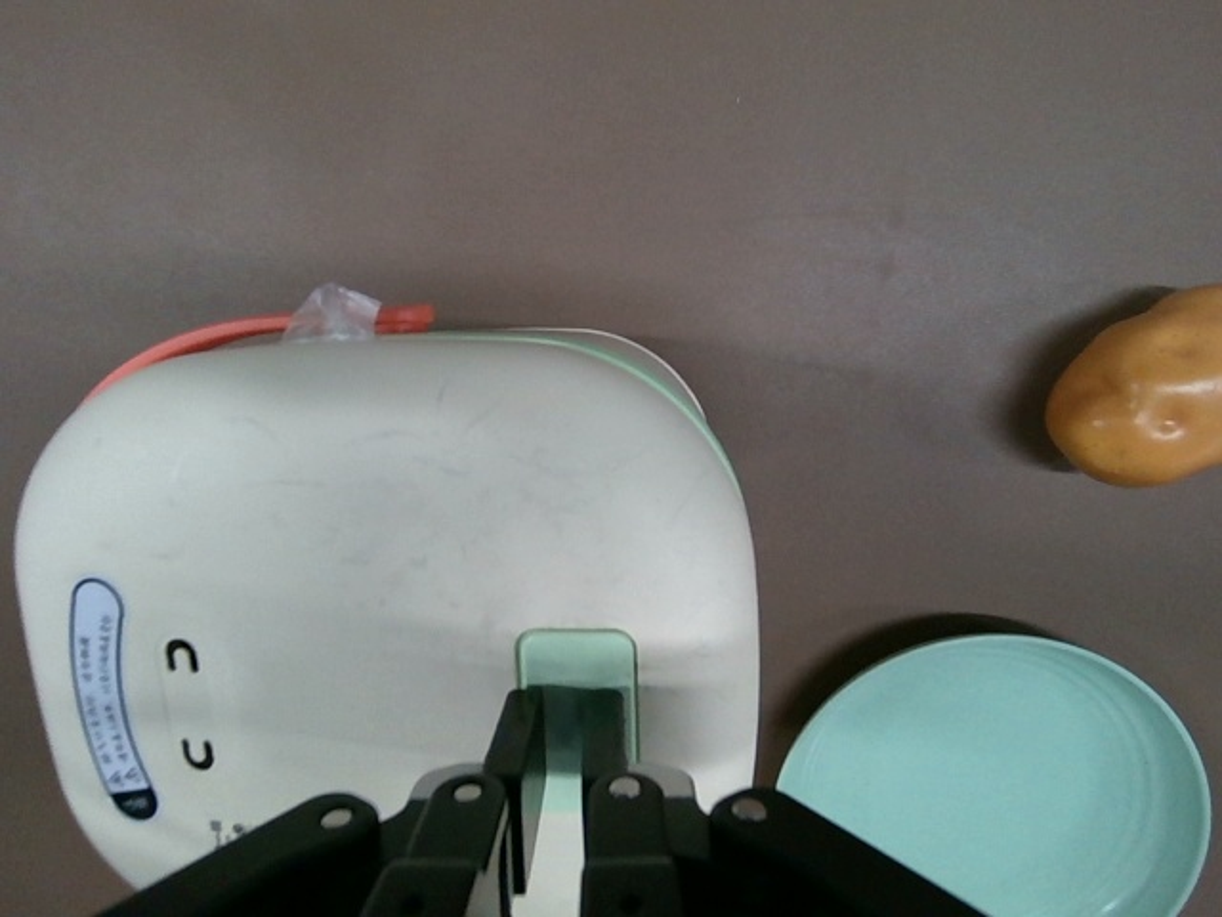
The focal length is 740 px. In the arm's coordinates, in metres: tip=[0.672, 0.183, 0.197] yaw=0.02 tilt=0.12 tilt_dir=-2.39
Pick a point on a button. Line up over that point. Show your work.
Button: at (573, 669)
Going straight down, the gripper lands at: (576, 700)
Gap right in the picture: about -0.001 m
Gap up in the picture: about 0.006 m
Picture right, in the arm's axes = (cos(yaw), sin(yaw)) = (cos(0.02), sin(0.02)) = (1.000, 0.020)
Picture up, in the arm's axes = (-sin(yaw), cos(yaw)) = (-0.020, 1.000)
Move = gap right * picture right + gap up * picture up = -0.001 * (1.000, 0.020) + 0.006 * (-0.020, 1.000) = (-0.001, 0.006) m
New position = tip + move = (0.672, 0.183) + (-0.001, 0.006) = (0.671, 0.189) m
Length of the move = sqrt((-0.001)^2 + 0.006^2) = 0.006 m
Lined up to begin with (within 0.02 m)? 0.006 < 0.02, so yes
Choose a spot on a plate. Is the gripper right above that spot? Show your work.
Plate: at (993, 776)
Going straight down, the gripper lands at: (576, 700)
Gap right in the picture: about 0.170 m
Gap up in the picture: about -0.142 m
Picture right, in the arm's axes = (cos(yaw), sin(yaw)) = (cos(0.02), sin(0.02)) = (1.000, 0.020)
Picture up, in the arm's axes = (-sin(yaw), cos(yaw)) = (-0.020, 1.000)
Move = gap right * picture right + gap up * picture up = 0.170 * (1.000, 0.020) + (-0.142) * (-0.020, 1.000) = (0.173, -0.139) m
New position = tip + move = (0.672, 0.183) + (0.173, -0.139) = (0.845, 0.044) m
Length of the move = sqrt(0.173^2 + (-0.139)^2) = 0.222 m
Lined up (within 0.02 m)? 0.222 >= 0.02, so no
